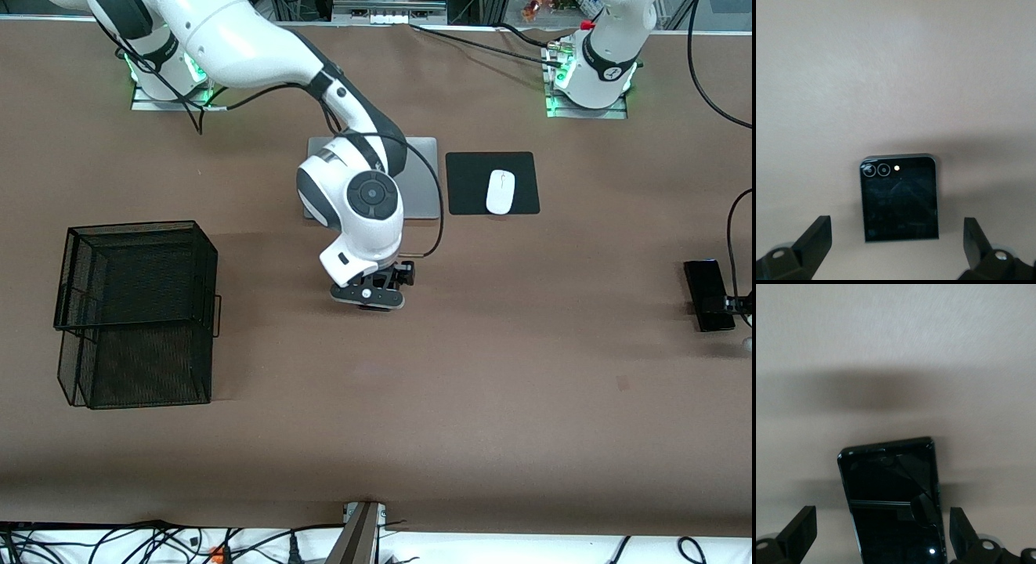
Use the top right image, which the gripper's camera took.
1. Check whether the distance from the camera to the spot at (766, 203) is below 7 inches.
no
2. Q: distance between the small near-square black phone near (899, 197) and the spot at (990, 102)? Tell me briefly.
Estimated: 4.9 inches.
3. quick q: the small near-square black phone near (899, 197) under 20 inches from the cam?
yes
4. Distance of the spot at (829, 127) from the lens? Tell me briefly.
The depth is 8.9 inches.
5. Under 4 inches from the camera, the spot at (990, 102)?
no
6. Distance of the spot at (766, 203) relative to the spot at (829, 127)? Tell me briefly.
Approximately 4.0 inches.
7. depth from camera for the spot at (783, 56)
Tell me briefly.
Around 8.7 inches.
